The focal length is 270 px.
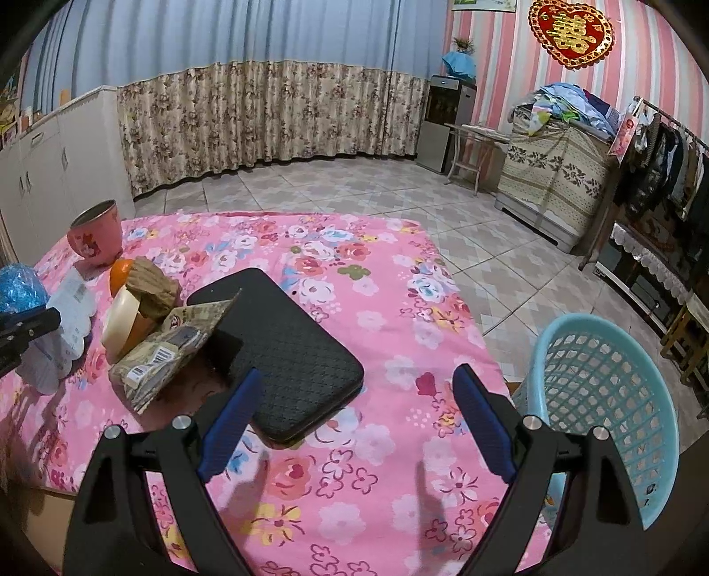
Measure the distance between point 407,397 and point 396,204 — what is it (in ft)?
5.350

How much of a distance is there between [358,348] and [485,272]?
45.26 inches

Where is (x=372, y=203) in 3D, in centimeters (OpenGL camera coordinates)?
(9.9, 54.5, -164.1)

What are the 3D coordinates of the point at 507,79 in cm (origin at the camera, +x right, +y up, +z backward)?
(139.5, 194.4, -164.4)

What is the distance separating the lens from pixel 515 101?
170.6 cm

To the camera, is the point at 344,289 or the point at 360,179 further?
the point at 360,179

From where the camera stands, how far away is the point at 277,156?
83.10 inches

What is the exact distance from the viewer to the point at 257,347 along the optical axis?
0.180 metres

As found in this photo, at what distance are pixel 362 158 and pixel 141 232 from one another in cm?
256.7

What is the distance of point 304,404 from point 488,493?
132 millimetres

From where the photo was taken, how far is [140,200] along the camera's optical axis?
154.1 cm

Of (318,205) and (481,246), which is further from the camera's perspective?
(318,205)

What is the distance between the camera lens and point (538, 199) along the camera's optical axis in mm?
1541

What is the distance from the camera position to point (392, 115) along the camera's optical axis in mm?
2302

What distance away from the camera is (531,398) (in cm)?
15.3

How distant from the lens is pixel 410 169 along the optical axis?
243.1cm

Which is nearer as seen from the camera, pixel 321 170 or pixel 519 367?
pixel 519 367
